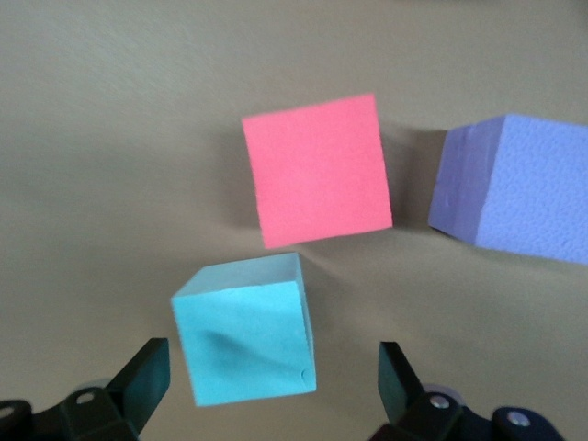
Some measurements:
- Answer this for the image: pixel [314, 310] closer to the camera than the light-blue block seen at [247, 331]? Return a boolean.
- false
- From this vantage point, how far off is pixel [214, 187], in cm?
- 21.8 cm
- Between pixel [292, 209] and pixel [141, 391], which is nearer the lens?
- pixel [141, 391]
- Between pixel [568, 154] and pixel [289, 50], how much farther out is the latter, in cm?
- 5.3 cm
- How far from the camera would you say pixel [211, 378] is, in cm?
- 17.4 cm
